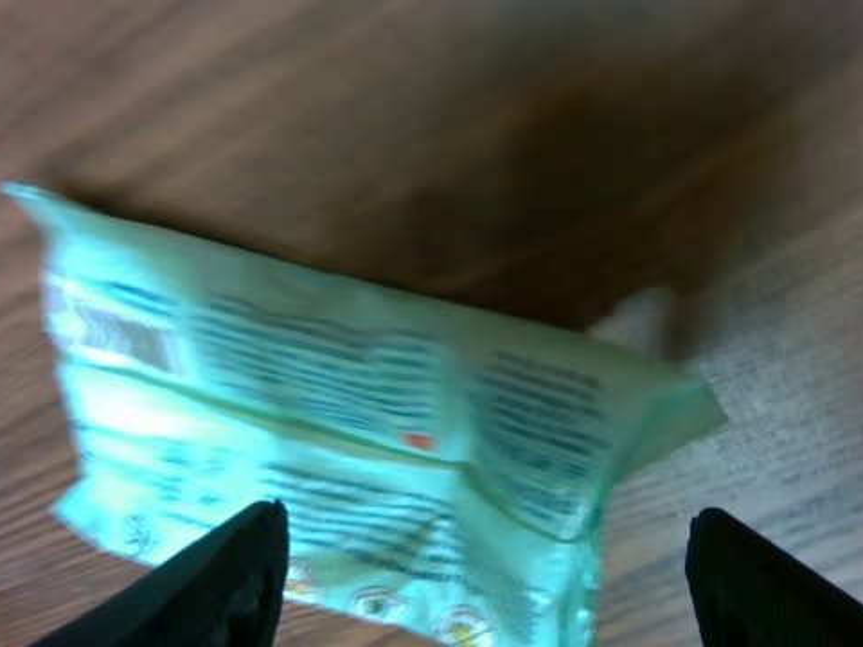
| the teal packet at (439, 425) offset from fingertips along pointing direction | 1.3 centimeters. |
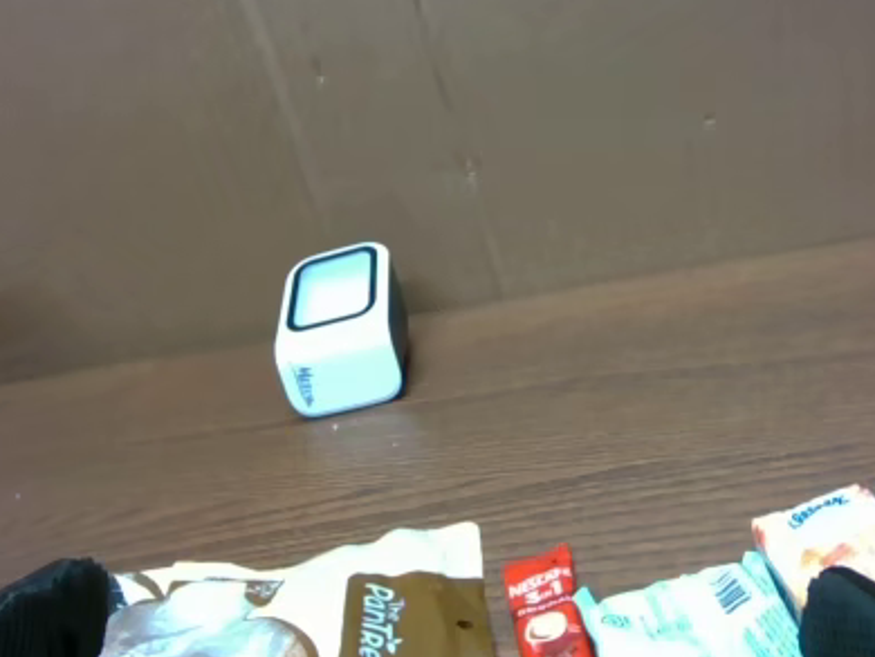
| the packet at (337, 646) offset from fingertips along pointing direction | 15.2 centimeters. |
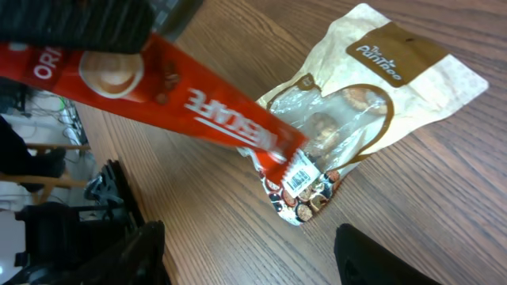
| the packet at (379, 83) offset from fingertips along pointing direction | 17.3 centimeters. |
